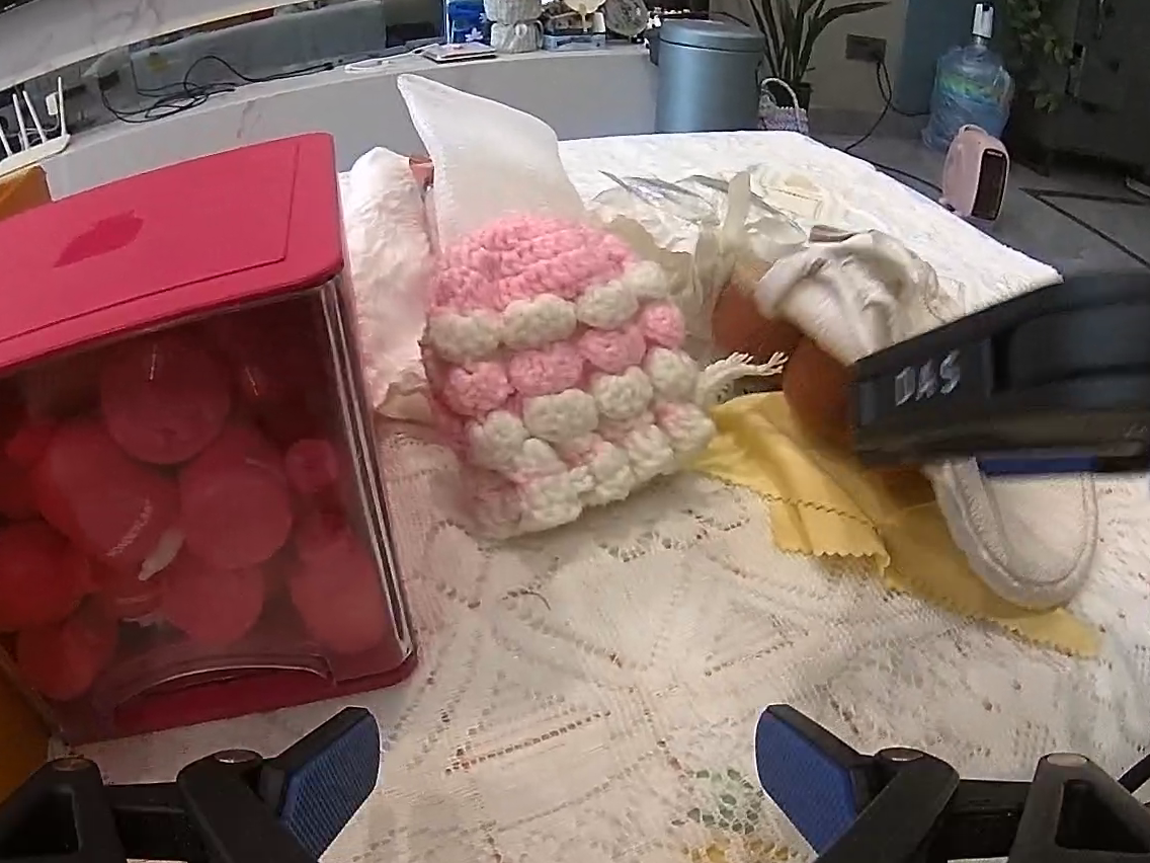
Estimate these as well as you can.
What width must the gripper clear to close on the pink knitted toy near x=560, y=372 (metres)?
0.081m.
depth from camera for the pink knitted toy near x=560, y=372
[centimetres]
21.6cm.
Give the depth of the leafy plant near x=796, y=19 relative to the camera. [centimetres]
158.4cm.
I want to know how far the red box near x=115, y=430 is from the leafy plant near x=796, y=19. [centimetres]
209.6cm.
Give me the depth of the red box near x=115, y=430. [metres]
0.131m.
